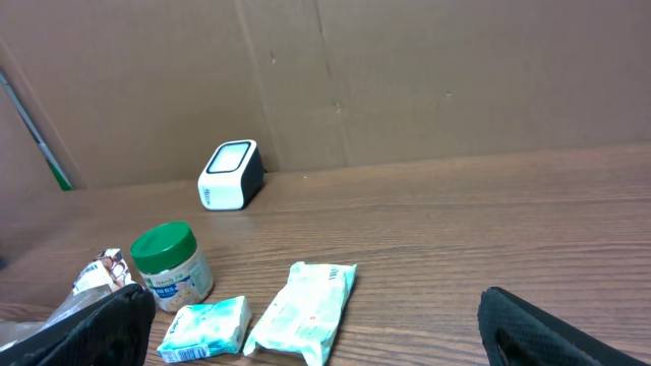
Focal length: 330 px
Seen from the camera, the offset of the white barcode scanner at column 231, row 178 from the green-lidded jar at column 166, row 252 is 0.8cm to the right, 8.0cm up and 22.0cm forward.
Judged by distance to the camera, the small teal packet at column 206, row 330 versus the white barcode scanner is closer.
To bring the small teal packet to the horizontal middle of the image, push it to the right.
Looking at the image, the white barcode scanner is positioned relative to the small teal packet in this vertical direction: up.
